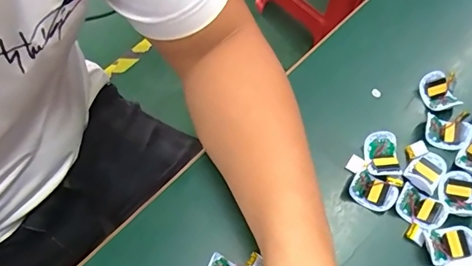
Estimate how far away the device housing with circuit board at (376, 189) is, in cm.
38.8
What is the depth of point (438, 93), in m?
0.425
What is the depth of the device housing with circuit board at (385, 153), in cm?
39.8
